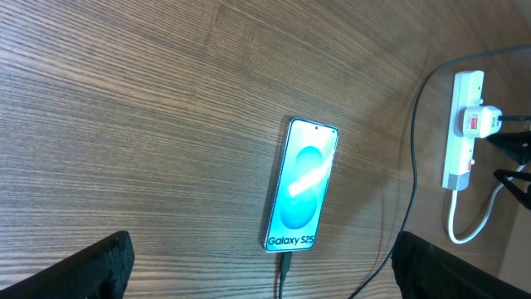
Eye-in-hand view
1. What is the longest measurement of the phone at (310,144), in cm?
14.5 cm.
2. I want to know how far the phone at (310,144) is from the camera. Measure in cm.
29.1 cm.
